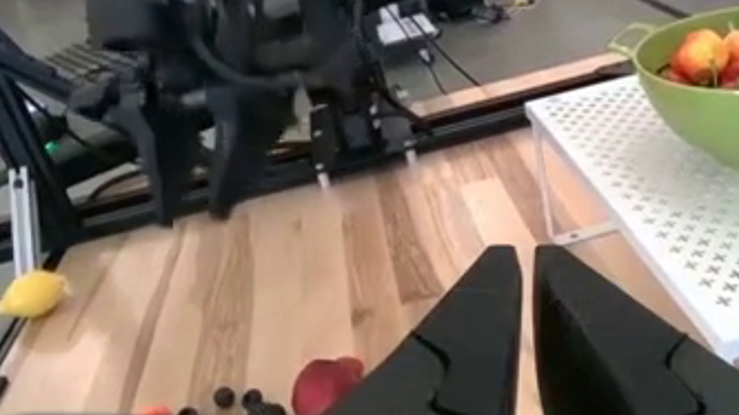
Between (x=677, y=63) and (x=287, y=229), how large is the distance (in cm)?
48.5

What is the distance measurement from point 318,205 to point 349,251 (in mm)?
119

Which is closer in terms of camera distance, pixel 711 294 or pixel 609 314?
pixel 609 314

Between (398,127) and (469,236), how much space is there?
0.239 meters

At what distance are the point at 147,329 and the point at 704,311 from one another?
516 mm

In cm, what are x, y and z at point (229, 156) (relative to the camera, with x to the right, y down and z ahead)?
(-8.0, -3.0, 43.4)

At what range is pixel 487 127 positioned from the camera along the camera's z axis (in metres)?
0.878

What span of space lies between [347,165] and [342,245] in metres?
0.153

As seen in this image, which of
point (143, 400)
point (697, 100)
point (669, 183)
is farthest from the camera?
point (143, 400)

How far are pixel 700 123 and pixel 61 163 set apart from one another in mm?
843

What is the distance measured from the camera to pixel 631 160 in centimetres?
45.7

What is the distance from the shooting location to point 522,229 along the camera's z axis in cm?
68.3

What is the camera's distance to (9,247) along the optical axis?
0.905 metres

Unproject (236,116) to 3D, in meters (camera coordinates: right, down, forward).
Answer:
(-0.076, -0.053, 0.429)

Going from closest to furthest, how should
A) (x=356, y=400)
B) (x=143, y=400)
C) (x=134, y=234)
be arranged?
(x=356, y=400)
(x=143, y=400)
(x=134, y=234)

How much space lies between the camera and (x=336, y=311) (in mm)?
646

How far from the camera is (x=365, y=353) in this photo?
0.585m

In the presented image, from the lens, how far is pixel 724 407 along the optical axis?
0.193 feet

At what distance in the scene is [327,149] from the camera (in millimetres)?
878

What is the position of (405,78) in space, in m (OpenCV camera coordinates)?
(0.177, -0.619, 3.451)

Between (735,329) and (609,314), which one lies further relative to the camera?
(735,329)

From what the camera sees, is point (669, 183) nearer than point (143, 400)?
Yes

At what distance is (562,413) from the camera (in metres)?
0.087
